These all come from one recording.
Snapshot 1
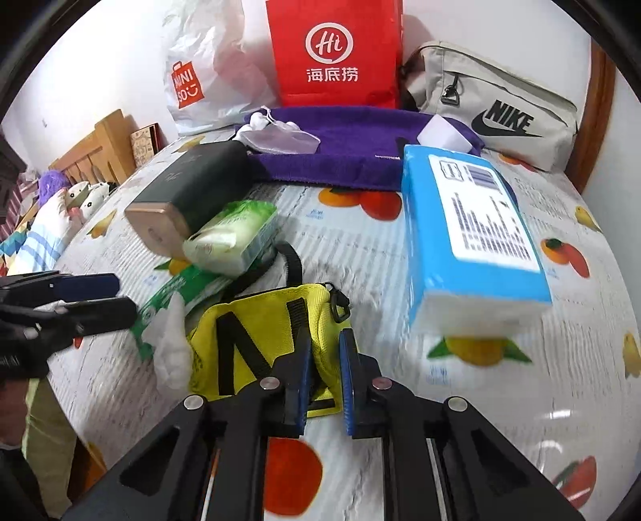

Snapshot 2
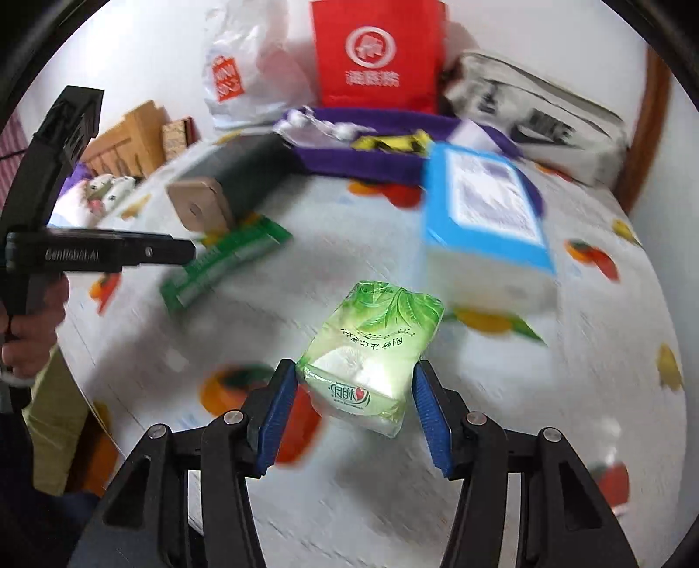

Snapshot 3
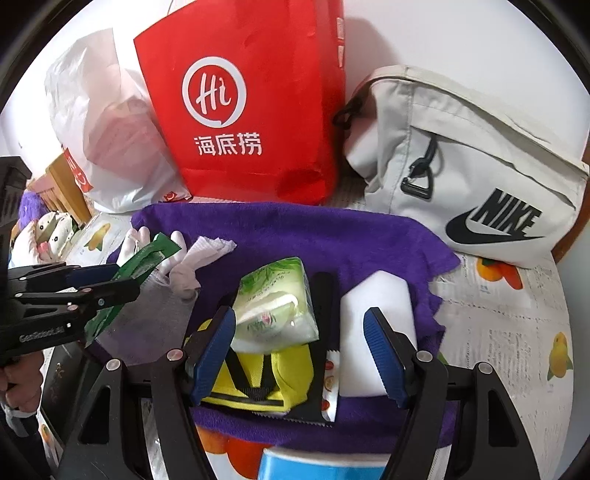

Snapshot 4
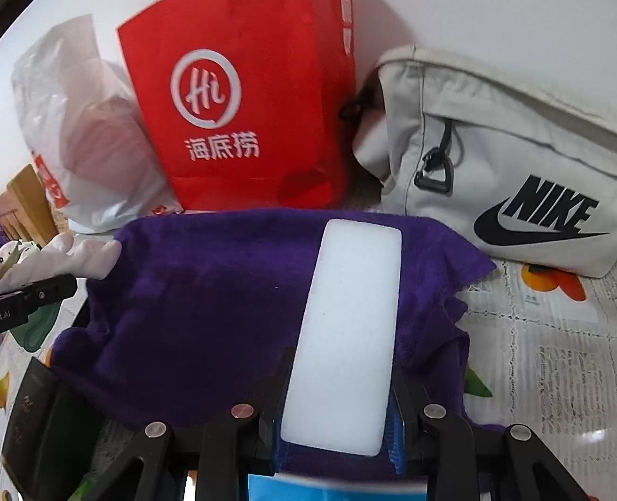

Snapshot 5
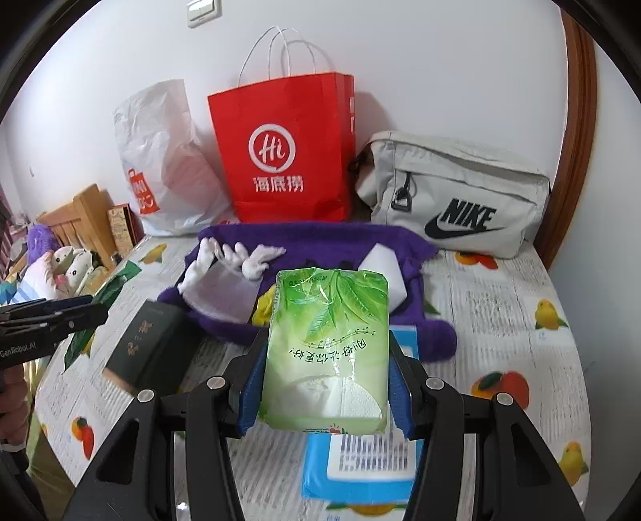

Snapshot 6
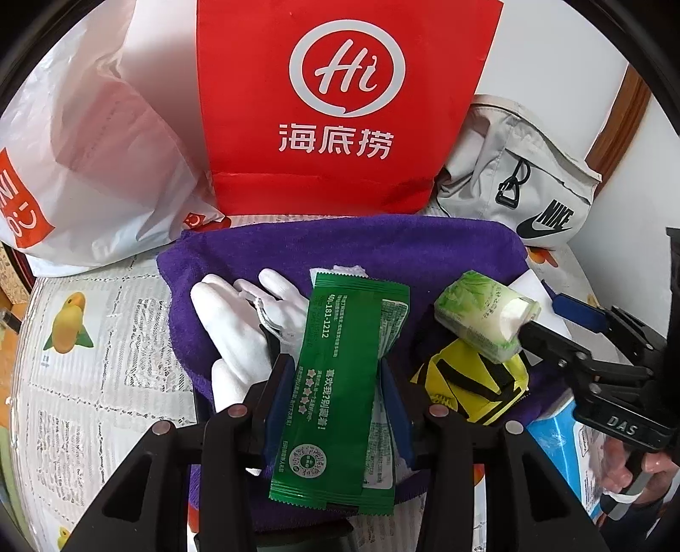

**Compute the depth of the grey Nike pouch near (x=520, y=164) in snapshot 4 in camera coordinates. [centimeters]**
17.5 cm

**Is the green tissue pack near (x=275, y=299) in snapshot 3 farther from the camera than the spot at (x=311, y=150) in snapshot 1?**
no

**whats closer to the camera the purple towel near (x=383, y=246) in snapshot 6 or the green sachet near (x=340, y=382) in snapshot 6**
the green sachet

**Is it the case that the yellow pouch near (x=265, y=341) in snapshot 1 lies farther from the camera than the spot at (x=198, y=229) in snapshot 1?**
no

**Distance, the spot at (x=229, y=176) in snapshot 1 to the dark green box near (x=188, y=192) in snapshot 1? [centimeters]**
5.4 cm

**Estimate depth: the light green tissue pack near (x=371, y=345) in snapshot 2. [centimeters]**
11.8 cm

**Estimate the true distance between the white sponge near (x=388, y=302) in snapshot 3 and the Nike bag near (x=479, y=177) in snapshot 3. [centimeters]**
14.8 cm

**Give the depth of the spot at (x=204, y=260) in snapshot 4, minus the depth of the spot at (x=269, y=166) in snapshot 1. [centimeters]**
4.3 cm

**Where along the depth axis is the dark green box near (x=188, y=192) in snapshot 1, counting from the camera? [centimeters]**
17.0 cm

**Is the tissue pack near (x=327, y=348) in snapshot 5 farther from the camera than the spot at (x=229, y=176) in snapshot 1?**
no

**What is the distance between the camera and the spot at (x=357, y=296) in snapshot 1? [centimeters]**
17.1 cm

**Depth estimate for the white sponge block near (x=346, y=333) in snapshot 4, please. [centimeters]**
8.3 cm

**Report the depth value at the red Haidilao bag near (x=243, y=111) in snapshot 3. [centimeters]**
19.0 cm

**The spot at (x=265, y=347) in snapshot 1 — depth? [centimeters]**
12.9 cm

